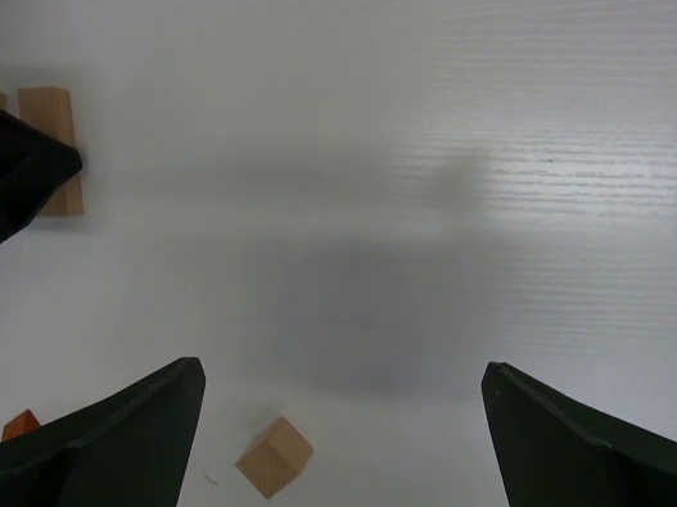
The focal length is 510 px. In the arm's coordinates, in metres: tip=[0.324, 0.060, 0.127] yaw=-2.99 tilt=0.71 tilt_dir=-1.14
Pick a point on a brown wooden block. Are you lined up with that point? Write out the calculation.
Brown wooden block: at (278, 455)
Going straight down, the gripper lands at: (399, 295)
Error right in the image ≈ -0.066 m
Error up in the image ≈ -0.091 m
Image right, in the arm's axes = (cos(yaw), sin(yaw)) = (cos(-2.99), sin(-2.99)) = (-0.989, -0.151)
Image up, in the arm's axes = (-sin(yaw), cos(yaw)) = (0.151, -0.989)
Move = error right × image right + error up × image up = -0.066 × (-0.989, -0.151) + (-0.091) × (0.151, -0.989) = (0.052, 0.100) m
Target = tip + move = (0.324, 0.060) + (0.052, 0.100) = (0.376, 0.160) m
Length of the move = √(0.052² + 0.100²) = 0.113 m
Lined up (within 0.02 m)? 0.113 ≥ 0.02, so no
